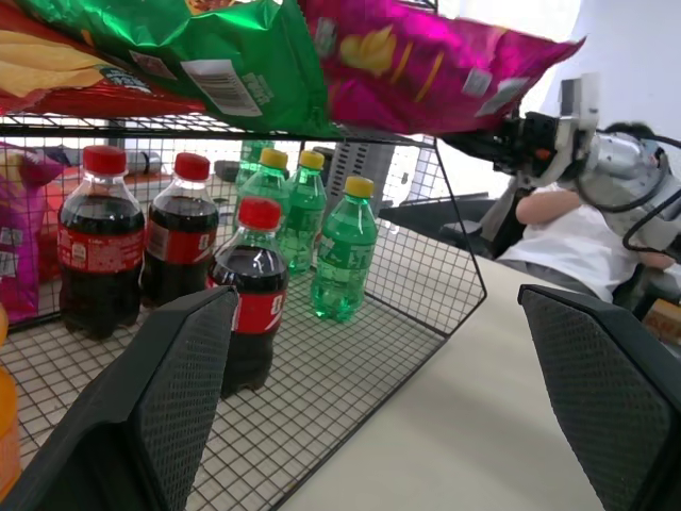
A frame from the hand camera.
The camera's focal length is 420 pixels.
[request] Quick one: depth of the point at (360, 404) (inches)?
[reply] 13.9 in.
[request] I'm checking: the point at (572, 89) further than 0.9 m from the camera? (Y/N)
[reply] N.
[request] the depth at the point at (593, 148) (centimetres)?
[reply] 37.7 cm.
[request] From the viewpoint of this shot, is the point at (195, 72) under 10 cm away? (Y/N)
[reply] N.
